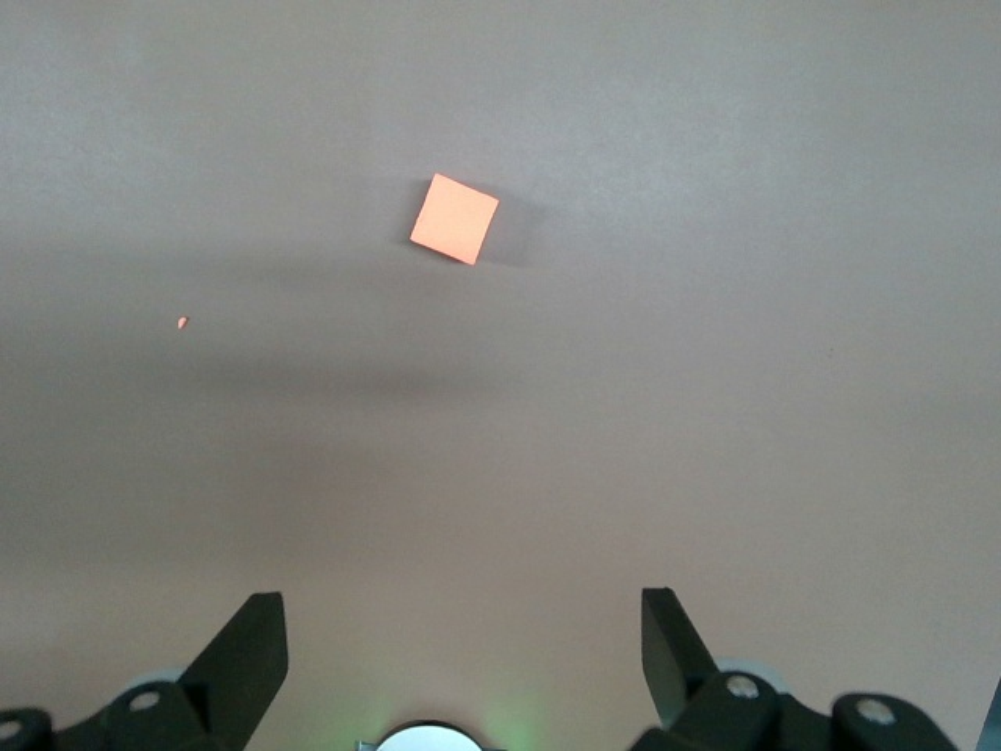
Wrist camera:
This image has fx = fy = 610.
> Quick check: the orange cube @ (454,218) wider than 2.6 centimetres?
Yes
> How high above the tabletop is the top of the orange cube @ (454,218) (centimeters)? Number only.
6.3
